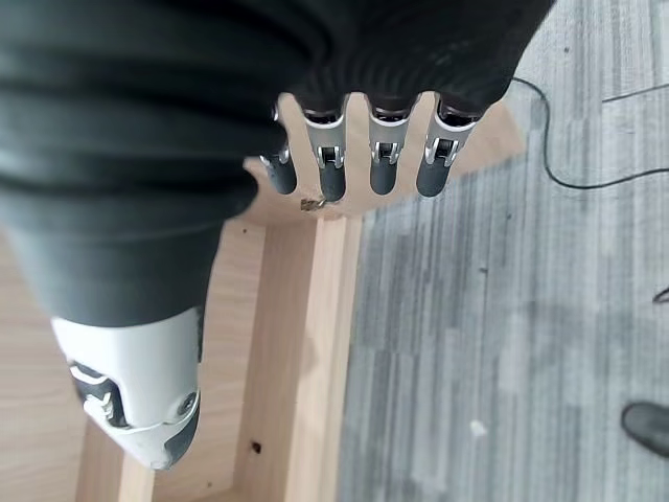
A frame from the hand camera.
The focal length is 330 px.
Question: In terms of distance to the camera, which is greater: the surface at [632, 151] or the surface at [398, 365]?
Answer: the surface at [398, 365]

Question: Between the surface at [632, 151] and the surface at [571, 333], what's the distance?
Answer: 13 in

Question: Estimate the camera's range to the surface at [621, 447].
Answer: 20 in

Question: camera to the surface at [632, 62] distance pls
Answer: 22 in

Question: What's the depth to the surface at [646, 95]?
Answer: 21 in

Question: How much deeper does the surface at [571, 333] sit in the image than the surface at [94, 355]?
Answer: 19 in

